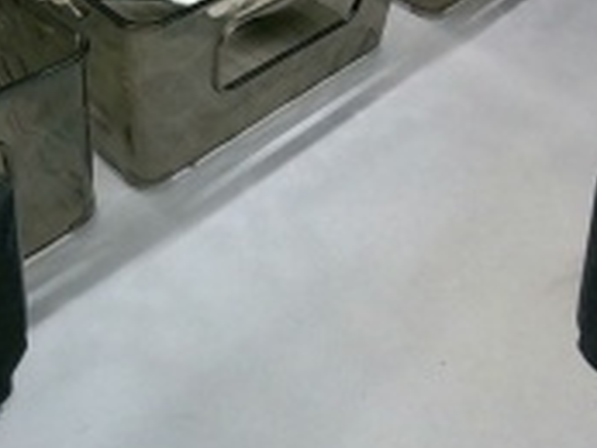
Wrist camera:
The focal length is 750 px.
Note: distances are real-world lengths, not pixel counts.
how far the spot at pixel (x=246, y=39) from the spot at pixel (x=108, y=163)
3.8 inches.
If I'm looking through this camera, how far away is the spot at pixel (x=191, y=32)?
9.4 inches.
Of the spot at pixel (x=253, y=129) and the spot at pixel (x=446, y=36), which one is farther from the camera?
The spot at pixel (x=446, y=36).
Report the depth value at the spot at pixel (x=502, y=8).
15.5 inches.
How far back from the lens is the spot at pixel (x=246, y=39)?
13.5 inches.
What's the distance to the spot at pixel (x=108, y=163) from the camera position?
11.3 inches.
